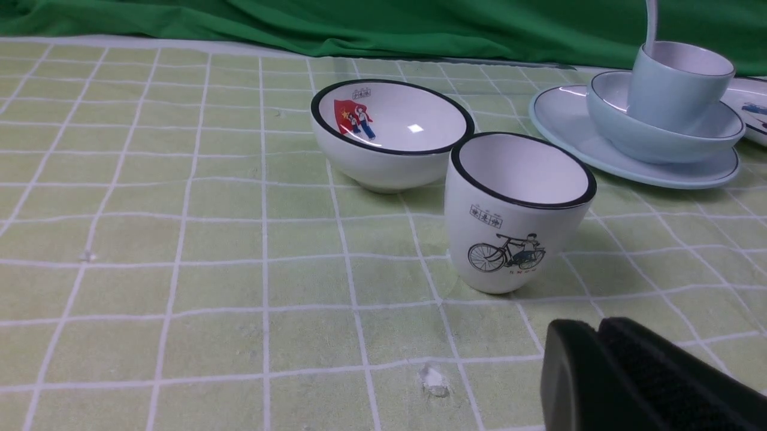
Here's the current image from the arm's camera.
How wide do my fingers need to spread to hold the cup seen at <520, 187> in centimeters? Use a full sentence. The cup seen at <520, 187> measures 6.8 centimeters across.
